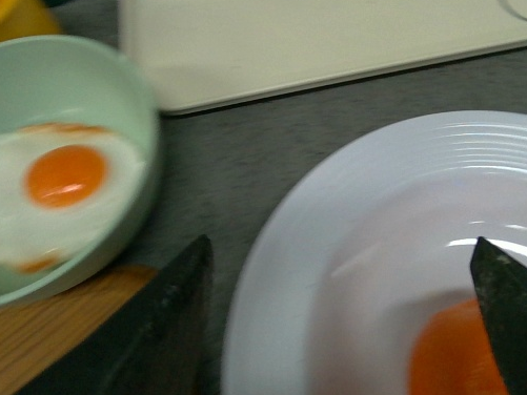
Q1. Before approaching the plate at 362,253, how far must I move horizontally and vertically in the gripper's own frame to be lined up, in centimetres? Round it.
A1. right by 2 centimetres and down by 6 centimetres

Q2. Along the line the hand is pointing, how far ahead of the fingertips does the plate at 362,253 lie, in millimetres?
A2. 68 millimetres

